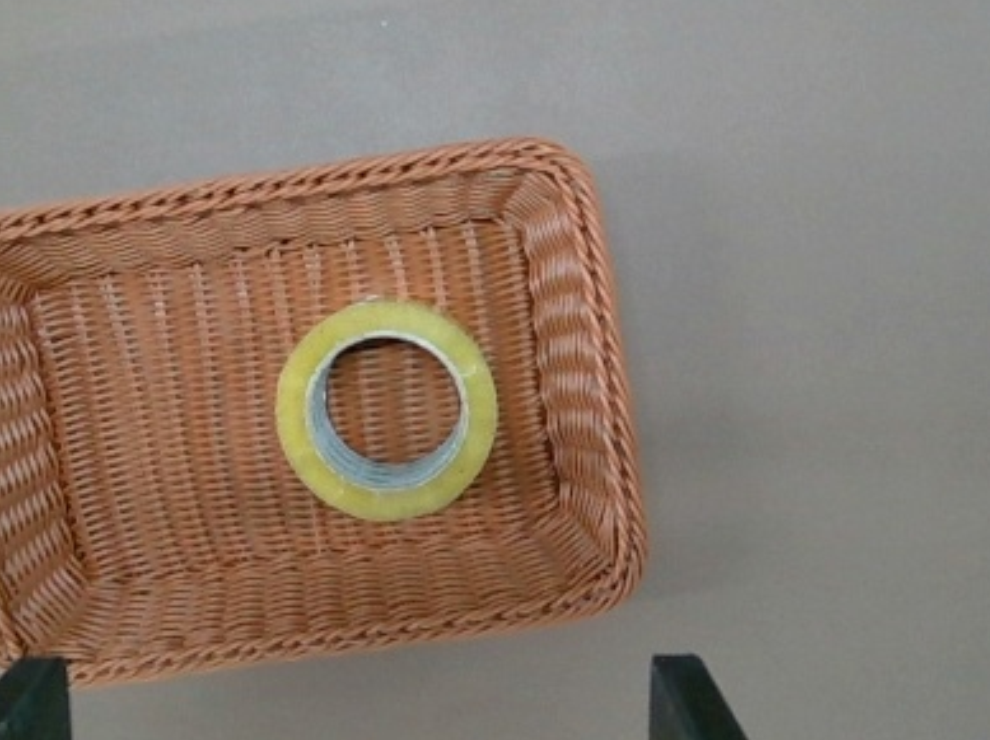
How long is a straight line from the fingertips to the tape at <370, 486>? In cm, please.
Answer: ~33.3 centimetres
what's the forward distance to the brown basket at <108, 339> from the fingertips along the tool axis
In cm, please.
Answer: ~37.7 centimetres
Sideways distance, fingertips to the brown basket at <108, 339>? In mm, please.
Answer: Left by 164 millimetres
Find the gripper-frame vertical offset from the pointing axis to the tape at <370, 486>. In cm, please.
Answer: Down by 5.8 centimetres
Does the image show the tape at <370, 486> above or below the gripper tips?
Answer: Above
